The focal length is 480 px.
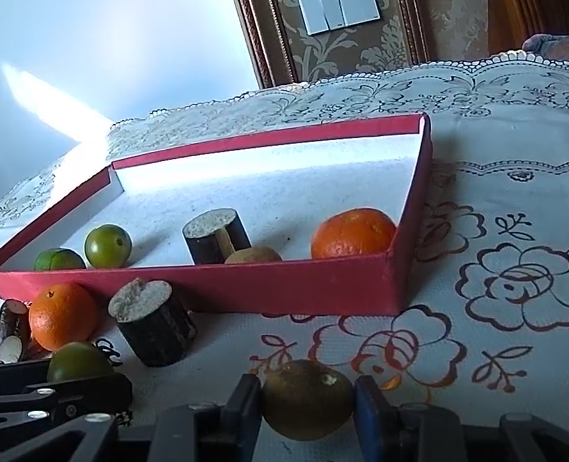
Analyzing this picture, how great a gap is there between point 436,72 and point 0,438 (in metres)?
0.585

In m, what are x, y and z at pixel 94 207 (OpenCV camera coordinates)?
(-0.186, -0.025, 0.443)

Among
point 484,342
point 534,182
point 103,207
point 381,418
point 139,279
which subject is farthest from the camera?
point 103,207

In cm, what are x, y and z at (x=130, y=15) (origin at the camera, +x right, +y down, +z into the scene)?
(-32.4, -45.8, 89.4)

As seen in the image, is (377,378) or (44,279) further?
(44,279)

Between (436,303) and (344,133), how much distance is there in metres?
0.195

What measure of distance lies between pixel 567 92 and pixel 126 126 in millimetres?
709

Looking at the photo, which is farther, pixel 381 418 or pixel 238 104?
pixel 238 104

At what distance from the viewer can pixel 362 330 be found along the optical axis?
209mm

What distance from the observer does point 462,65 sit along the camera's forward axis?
55.1cm

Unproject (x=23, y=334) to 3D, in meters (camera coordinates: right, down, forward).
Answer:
(-0.157, 0.059, 0.249)

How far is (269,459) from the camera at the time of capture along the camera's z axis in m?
0.160

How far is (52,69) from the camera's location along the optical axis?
2.930 ft

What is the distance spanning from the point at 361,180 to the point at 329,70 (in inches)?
28.85

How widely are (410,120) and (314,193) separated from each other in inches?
3.64

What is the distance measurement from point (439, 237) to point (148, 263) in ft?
0.634

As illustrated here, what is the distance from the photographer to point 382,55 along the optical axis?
1022mm

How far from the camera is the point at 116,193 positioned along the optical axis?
1.535 ft

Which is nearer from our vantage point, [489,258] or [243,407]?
[243,407]

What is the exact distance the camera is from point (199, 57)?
37.98 inches

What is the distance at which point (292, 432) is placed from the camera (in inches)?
4.99

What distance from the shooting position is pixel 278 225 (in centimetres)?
31.1

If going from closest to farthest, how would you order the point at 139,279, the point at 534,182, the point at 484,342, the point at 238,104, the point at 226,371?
the point at 484,342
the point at 226,371
the point at 139,279
the point at 534,182
the point at 238,104
